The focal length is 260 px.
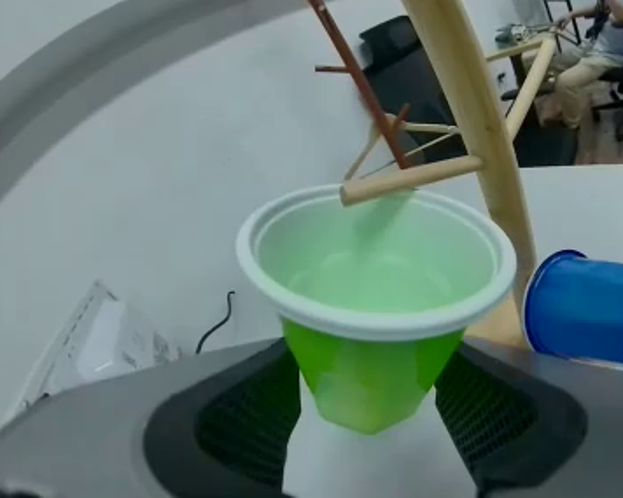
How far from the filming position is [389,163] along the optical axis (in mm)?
831

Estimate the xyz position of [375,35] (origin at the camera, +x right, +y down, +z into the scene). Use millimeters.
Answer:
(226, -859, 841)

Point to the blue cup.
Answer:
[611,311]

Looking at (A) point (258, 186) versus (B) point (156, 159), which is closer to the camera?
(B) point (156, 159)

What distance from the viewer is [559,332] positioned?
0.10 meters

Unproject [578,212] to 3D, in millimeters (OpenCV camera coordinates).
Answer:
(338, -35, 234)

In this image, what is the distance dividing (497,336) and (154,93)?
2.905 feet

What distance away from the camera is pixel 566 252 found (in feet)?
0.40

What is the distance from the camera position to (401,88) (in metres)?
0.92

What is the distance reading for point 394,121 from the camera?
0.68 meters

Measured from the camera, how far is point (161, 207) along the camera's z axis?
684 millimetres

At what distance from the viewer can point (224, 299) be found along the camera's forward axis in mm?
710

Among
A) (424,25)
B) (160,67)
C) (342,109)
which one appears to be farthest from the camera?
(342,109)

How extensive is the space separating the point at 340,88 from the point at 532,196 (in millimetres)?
814

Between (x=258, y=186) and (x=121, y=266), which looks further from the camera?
(x=258, y=186)

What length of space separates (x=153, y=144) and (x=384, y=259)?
2.503ft

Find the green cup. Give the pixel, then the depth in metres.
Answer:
[375,290], 0.098 metres

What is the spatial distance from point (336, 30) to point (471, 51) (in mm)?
668

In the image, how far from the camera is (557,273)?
0.378 ft

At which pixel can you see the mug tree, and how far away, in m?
(436, 53), 0.074 m
